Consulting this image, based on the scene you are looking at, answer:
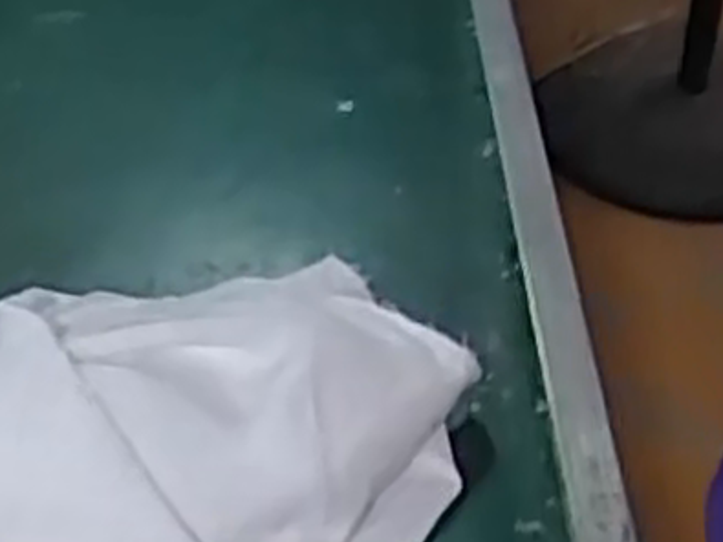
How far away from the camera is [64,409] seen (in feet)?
1.601

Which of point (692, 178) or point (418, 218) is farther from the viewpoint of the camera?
point (692, 178)

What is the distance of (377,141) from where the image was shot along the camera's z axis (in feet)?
2.247

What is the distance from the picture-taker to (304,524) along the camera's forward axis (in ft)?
1.613

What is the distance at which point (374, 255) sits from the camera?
619 mm

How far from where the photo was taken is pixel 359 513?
1.639 feet

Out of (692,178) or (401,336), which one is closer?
(401,336)

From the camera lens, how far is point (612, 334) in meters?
1.766

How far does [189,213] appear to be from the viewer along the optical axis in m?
0.646

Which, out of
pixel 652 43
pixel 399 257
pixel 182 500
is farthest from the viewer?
pixel 652 43

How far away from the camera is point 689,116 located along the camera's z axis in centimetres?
190.6

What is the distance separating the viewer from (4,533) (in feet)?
1.563

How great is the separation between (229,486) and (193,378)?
1.69 inches

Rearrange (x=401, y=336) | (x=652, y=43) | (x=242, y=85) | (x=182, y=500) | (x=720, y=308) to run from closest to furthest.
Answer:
(x=182, y=500) < (x=401, y=336) < (x=242, y=85) < (x=720, y=308) < (x=652, y=43)

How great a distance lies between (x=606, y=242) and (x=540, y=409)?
52.34 inches

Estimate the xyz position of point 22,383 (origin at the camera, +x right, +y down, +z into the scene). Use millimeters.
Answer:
(-117, 39, 490)

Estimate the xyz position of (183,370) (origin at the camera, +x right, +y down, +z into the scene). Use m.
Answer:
(-0.063, 0.035, 0.504)

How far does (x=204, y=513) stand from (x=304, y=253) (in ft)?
0.574

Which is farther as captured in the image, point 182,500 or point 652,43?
point 652,43

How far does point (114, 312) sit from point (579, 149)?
1459mm

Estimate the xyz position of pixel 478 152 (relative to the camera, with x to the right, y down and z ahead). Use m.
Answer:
(0.054, -0.055, 0.680)

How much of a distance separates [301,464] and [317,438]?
0.010m

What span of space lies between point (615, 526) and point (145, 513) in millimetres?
164
